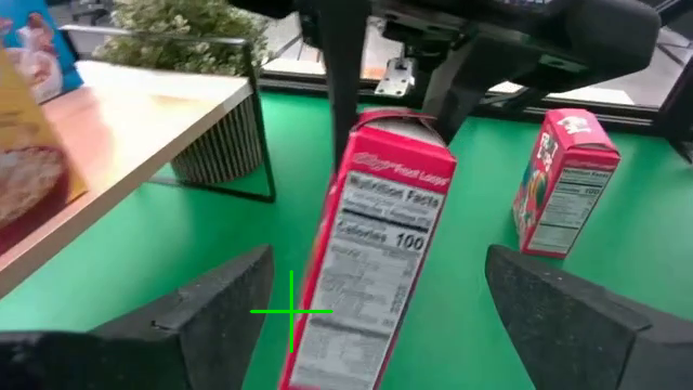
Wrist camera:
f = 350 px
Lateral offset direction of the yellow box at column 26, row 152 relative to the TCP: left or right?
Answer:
Looks like left.
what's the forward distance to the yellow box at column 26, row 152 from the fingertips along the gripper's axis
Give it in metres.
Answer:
0.060 metres more.
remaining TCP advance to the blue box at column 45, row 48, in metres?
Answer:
Roughly 0.195 metres.
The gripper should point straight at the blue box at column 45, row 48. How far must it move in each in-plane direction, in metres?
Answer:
Shift it 0.247 metres left and 0.072 metres up.
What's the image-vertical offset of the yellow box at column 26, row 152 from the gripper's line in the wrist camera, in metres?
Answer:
Nudge it 0.021 metres up.
